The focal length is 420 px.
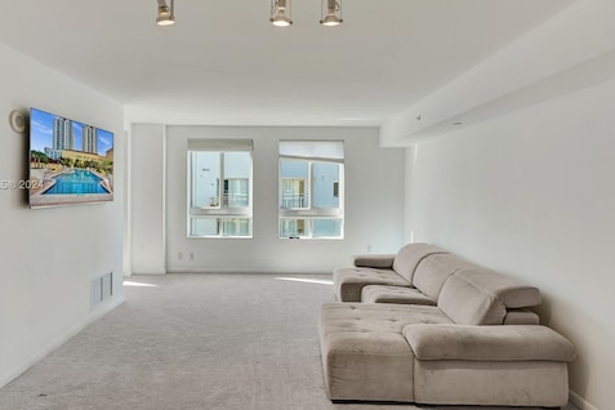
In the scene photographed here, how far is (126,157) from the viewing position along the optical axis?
661 cm

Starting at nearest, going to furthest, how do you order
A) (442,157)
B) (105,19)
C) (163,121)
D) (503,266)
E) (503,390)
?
(105,19) < (503,390) < (503,266) < (442,157) < (163,121)

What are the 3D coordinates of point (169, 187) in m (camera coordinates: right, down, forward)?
(-2.39, -0.31, 7.09)

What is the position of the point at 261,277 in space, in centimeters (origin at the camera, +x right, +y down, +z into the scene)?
(-77, 119, 688)

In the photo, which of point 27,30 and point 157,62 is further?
point 157,62

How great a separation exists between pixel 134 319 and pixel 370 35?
3880mm

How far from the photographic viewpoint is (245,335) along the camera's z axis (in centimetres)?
419

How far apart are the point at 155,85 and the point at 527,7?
3302 mm

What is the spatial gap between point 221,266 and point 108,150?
318 centimetres

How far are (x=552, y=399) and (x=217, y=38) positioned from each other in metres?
3.27

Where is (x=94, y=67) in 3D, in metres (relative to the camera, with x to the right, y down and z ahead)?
(-1.84, -1.19, 3.46)

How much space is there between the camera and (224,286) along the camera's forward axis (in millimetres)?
6224

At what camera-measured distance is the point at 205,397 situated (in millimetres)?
2944

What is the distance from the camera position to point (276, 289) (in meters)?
6.11

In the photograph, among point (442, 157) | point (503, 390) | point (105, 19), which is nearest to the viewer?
point (105, 19)

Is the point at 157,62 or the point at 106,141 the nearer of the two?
the point at 157,62

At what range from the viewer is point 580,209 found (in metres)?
2.92

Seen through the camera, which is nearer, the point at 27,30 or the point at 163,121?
the point at 27,30

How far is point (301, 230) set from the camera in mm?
7378

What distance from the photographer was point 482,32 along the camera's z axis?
2684 mm

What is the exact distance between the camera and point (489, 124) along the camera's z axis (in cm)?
420

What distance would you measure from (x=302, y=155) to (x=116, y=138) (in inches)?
126

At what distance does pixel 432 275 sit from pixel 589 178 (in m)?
1.92
